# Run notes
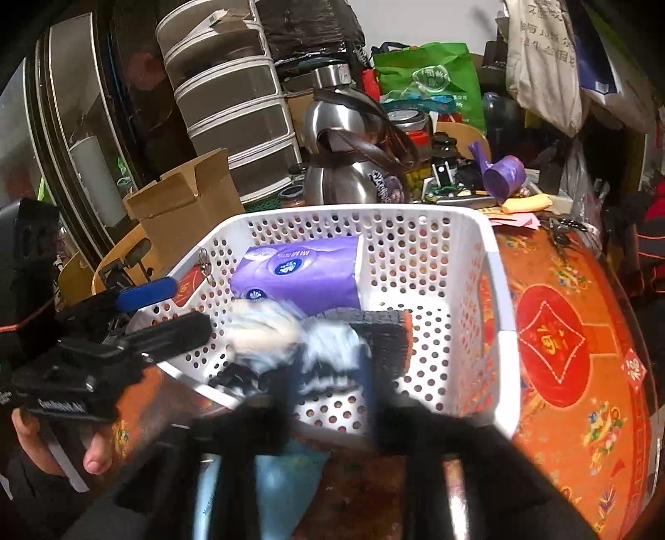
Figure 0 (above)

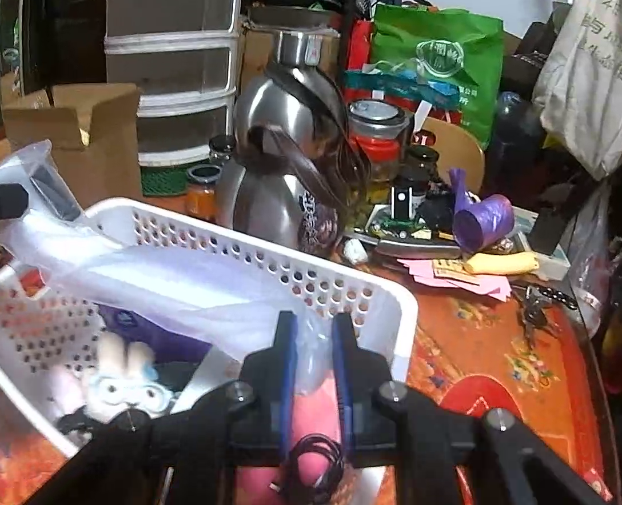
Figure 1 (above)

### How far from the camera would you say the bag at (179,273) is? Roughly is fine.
~15 cm

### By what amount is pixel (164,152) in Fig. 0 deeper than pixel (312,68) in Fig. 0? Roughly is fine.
~27 cm

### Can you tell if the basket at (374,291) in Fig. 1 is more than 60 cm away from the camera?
no

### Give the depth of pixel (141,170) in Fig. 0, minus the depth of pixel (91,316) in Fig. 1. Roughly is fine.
39 cm

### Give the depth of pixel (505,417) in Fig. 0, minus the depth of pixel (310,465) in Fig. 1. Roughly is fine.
-11 cm

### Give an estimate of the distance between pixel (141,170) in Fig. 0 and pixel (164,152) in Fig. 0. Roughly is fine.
~26 cm

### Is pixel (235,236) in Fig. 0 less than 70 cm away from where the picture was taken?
yes

